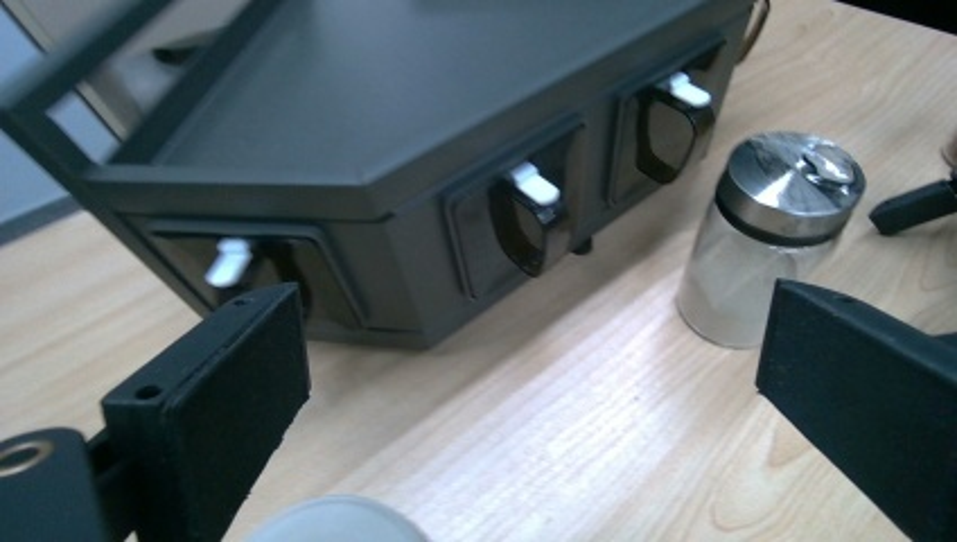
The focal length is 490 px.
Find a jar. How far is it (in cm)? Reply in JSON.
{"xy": [788, 190], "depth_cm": 20.6}
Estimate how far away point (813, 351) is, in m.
0.081
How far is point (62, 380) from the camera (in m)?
0.312
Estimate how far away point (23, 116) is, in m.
0.185
